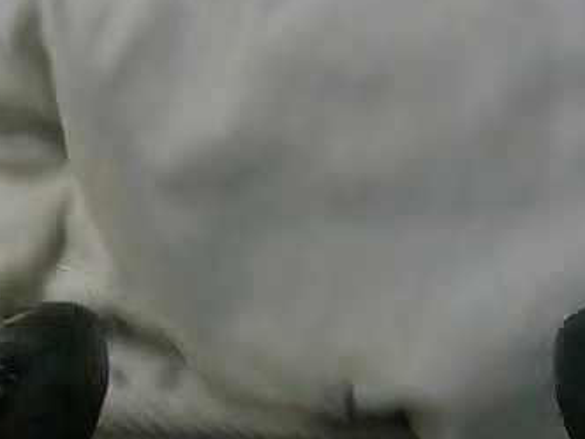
The camera is separated from the pillow at (423,124) by 0.197 meters.
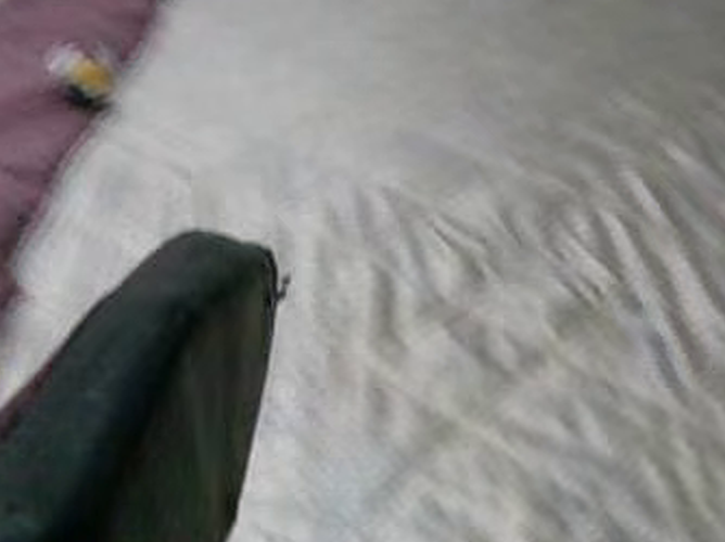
The camera is separated from the spot at pixel (246,269) by 0.094 meters.
